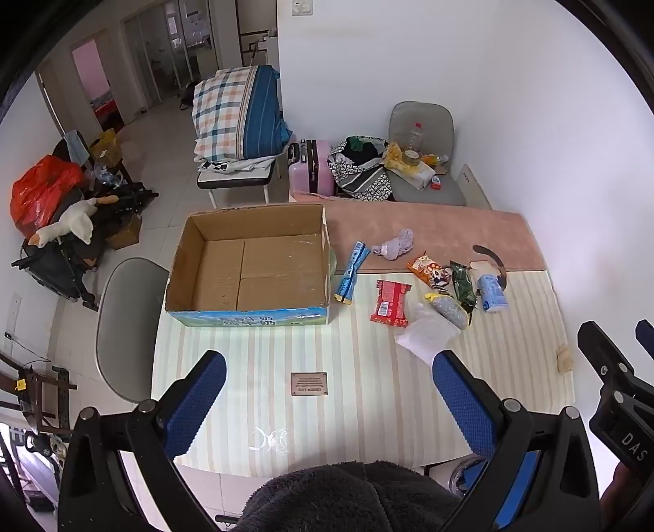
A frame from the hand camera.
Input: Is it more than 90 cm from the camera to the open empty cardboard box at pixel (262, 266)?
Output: No.
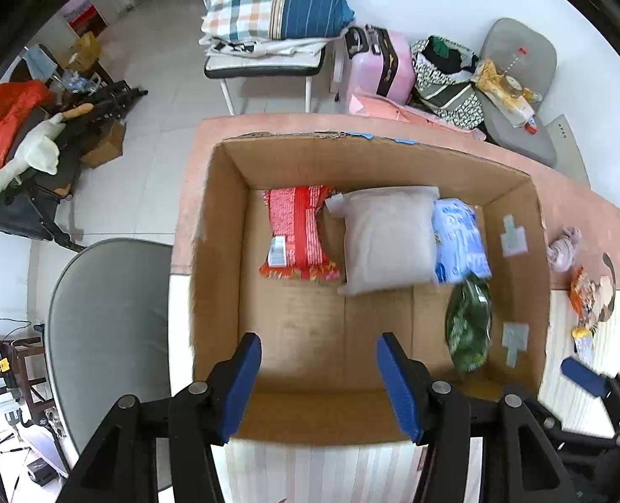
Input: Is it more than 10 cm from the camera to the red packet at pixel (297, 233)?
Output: Yes.
